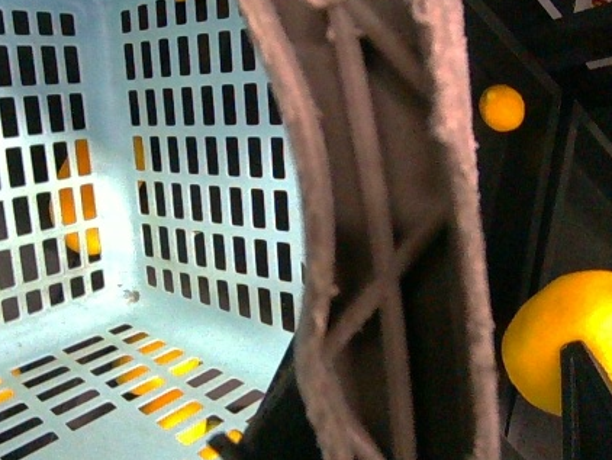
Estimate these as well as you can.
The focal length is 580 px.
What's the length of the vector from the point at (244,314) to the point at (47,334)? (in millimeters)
About 108 mm apart.
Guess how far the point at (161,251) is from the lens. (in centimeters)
Depth: 33.0 cm.
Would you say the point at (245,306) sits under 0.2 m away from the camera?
no
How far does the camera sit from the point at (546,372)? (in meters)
It's 0.272 m away.
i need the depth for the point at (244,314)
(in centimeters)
30.6 cm.
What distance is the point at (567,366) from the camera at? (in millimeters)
It's 251 mm away.
